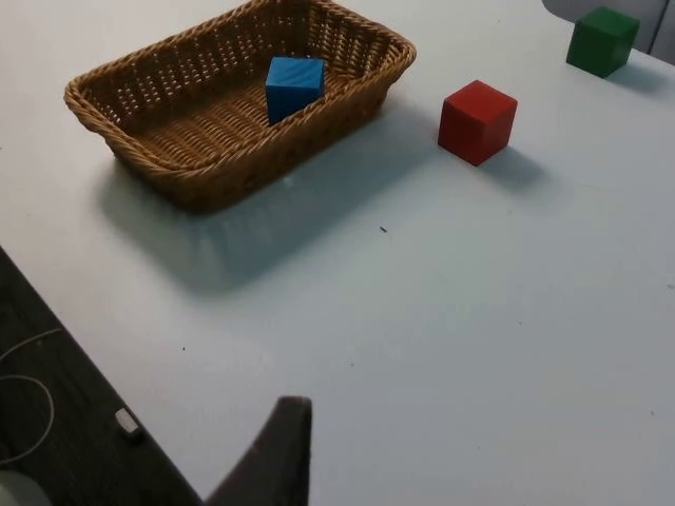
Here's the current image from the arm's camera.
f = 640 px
Operator: The red cube at [477, 116]: how wide, in cm? Answer in a sentence.
Robot: That'd be about 7.3 centimeters.
Operator: Looking at this photo, what's the depth of the blue cube at [293, 84], in cm? Tell me briefly.
Robot: Roughly 58.6 centimeters.
Operator: depth check: the red cube at [477, 116] vs the green cube at [605, 32], which is farther
Answer in a sentence.
Robot: That would be the green cube.
